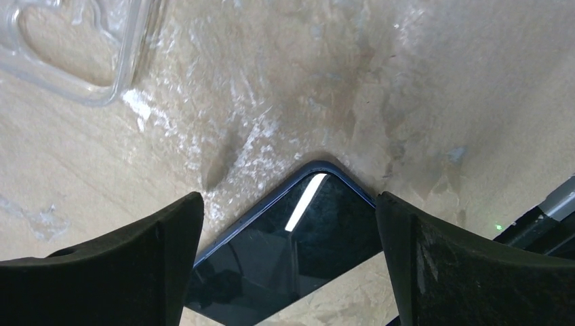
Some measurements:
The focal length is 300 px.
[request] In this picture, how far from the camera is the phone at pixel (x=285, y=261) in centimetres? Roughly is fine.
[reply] 18 centimeters
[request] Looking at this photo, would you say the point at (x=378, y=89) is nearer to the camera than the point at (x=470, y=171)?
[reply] yes
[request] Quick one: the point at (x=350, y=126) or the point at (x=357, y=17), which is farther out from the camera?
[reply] the point at (x=350, y=126)
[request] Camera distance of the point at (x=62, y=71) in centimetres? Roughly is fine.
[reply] 12 centimeters
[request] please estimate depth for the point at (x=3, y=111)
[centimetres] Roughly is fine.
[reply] 13 centimeters
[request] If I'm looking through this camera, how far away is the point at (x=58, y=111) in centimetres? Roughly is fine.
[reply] 13 centimeters
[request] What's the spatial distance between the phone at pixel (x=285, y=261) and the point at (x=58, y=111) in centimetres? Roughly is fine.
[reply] 14 centimeters
